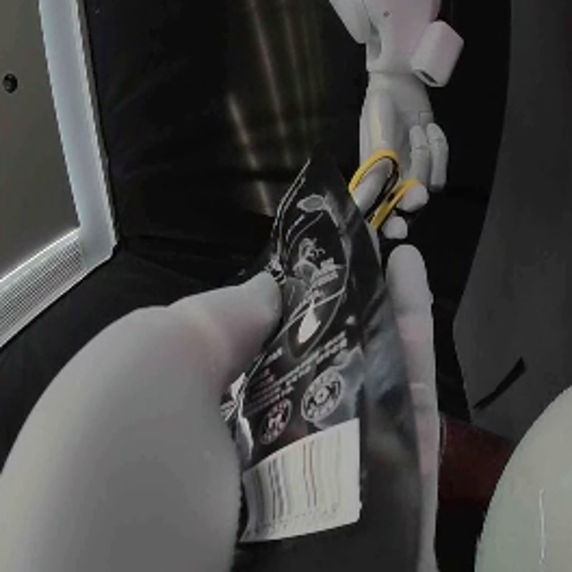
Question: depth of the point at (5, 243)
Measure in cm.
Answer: 87.9 cm

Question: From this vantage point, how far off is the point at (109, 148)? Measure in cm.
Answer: 126.5 cm

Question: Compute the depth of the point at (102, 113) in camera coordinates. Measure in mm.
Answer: 1187 mm

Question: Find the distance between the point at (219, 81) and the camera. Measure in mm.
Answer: 1033 mm

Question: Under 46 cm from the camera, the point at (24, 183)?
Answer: Nope

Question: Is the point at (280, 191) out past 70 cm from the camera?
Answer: Yep

